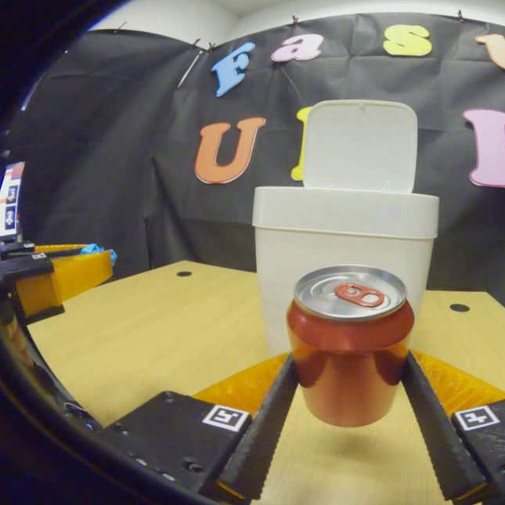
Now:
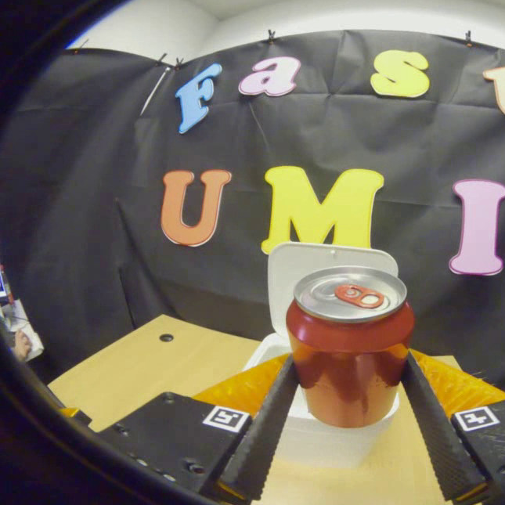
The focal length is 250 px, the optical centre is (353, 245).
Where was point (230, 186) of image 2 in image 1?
[264, 129]
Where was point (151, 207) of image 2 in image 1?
[186, 157]
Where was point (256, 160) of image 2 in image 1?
[288, 106]
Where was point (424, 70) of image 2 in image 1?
[426, 37]
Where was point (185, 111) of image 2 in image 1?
[221, 79]
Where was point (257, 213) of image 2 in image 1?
[288, 146]
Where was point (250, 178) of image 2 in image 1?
[283, 120]
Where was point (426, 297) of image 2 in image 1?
[452, 214]
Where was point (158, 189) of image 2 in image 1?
[195, 140]
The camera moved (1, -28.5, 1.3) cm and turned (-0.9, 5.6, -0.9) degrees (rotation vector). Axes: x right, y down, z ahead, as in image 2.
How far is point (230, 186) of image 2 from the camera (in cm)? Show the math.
In image 1: (264, 129)
Lens distortion: too large to triangulate
Estimated depth ≈ 72.0 cm
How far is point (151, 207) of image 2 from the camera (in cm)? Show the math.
In image 1: (186, 157)
Lens distortion: too large to triangulate
Estimated depth ≈ 72.6 cm
